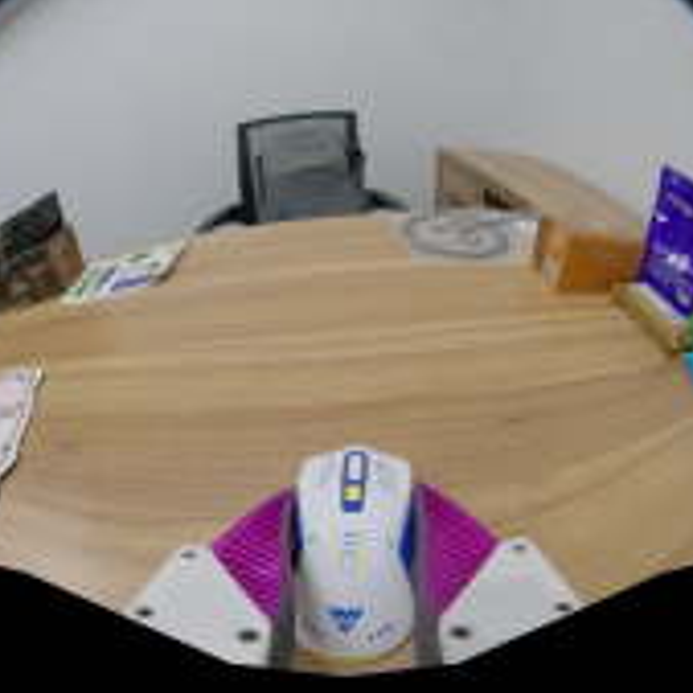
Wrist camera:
[request] How far back from the lens is the spot at x=309, y=317?
[reply] 13 inches
[request] Which lies at a shorter distance from the camera: the spot at x=559, y=223 or the spot at x=481, y=613?
[reply] the spot at x=481, y=613
[request] Tell me which of the spot at x=116, y=157 and the spot at x=149, y=260 sits nearer to the lens.
[reply] the spot at x=149, y=260
[request] How far does the camera sit from the spot at x=338, y=51?
[reply] 44 inches
[request] Camera-to-spot at x=170, y=301 range?
[reply] 15 inches
